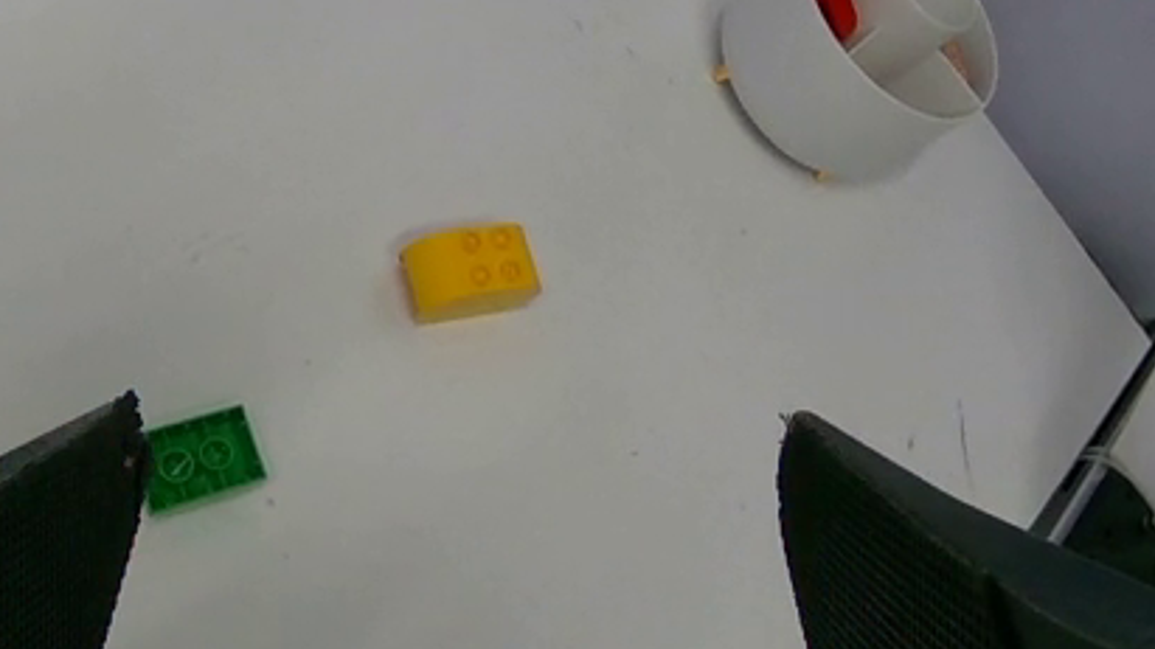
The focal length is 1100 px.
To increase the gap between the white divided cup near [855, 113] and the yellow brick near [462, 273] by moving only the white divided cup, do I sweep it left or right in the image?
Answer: right
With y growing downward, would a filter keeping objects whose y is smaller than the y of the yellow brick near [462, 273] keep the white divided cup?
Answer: yes
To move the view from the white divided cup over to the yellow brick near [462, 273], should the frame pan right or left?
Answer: left
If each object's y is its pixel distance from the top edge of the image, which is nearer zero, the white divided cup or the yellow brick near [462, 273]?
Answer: the white divided cup
